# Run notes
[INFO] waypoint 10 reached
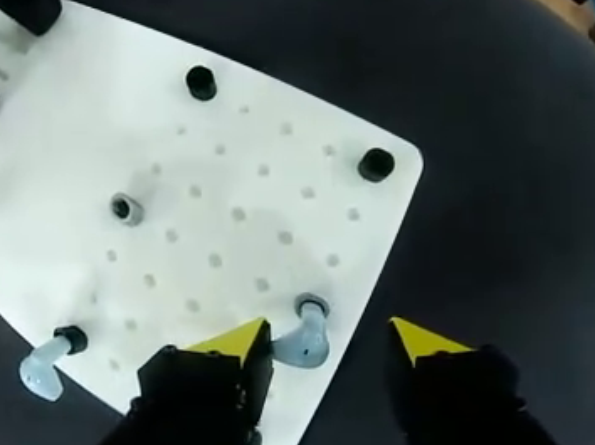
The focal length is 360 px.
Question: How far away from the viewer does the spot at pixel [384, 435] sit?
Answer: Around 13.2 cm

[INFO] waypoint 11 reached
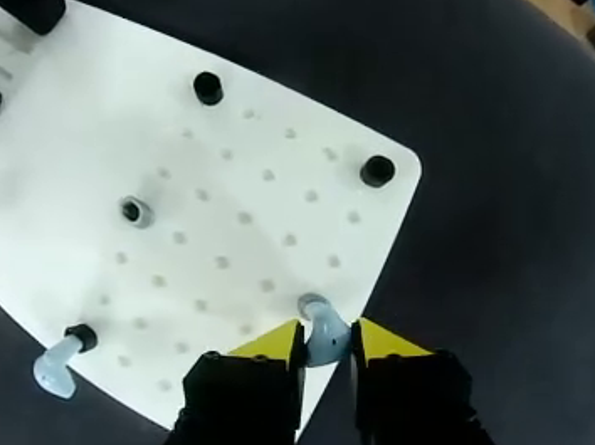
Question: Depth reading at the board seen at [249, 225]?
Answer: Around 14.4 cm

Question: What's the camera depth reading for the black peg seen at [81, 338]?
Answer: Around 12.2 cm

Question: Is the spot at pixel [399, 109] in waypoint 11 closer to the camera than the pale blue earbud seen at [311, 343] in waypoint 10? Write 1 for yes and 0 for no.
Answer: 0

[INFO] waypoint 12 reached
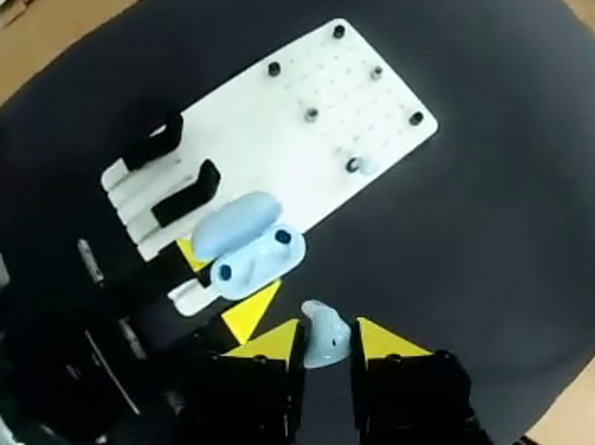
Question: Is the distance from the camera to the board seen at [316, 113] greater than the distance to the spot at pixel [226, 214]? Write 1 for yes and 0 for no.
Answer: 1

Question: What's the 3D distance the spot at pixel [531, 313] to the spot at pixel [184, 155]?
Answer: Around 37.6 cm

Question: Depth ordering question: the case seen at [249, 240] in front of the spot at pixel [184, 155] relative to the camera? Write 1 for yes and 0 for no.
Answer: 1

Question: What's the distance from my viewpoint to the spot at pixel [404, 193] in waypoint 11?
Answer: Around 15.1 cm

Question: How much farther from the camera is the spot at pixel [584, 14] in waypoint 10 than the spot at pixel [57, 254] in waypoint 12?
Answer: 82.8 cm

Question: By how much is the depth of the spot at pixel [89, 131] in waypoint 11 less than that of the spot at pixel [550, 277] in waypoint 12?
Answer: 16.2 cm

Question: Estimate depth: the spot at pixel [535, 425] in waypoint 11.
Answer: Around 14.6 cm

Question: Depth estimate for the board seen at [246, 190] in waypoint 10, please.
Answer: Around 14.0 cm

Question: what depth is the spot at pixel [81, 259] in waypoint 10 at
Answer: Around 13.1 cm

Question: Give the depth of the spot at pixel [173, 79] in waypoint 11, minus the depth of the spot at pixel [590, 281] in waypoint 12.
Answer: -15.5 cm

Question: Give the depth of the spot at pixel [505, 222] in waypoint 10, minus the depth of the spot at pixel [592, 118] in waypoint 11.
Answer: -2.6 cm

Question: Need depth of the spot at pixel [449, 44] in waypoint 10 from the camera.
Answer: Around 16.3 cm

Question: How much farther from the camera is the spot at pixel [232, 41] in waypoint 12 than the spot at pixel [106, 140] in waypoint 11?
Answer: 18.8 cm

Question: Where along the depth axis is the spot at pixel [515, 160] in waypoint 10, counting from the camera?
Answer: Around 15.5 cm

